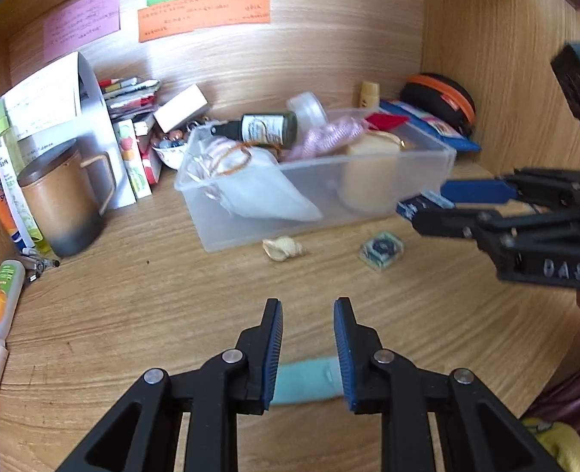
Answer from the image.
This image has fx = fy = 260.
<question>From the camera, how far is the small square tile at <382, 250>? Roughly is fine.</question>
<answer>0.21 m</answer>
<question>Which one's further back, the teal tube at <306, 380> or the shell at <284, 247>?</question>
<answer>the shell</answer>
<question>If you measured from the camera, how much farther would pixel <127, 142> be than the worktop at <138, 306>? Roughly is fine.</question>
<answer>0.08 m</answer>
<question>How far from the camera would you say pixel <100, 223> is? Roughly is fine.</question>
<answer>0.26 m</answer>
